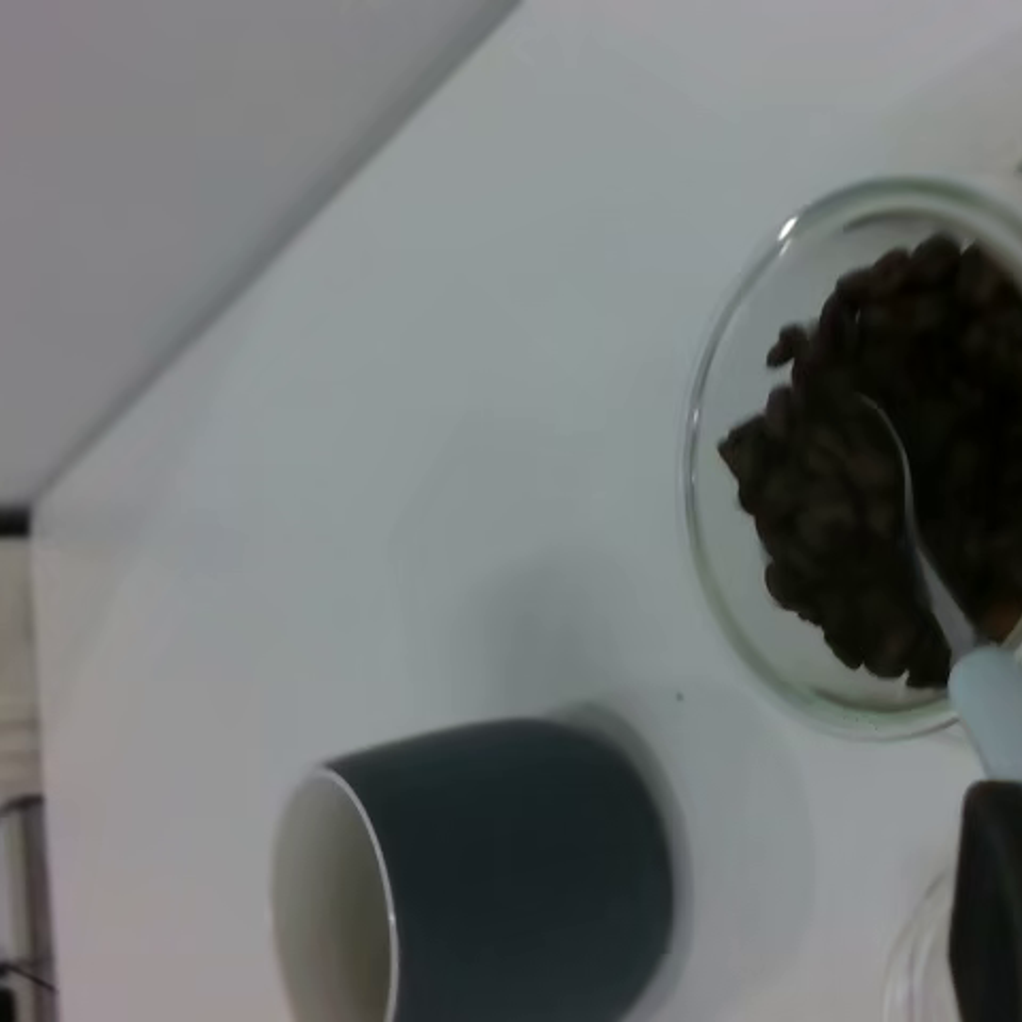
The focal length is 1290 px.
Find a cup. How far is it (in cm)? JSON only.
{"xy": [473, 871], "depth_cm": 31.7}
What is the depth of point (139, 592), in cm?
71.3
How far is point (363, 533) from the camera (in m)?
0.505
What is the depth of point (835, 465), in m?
0.221
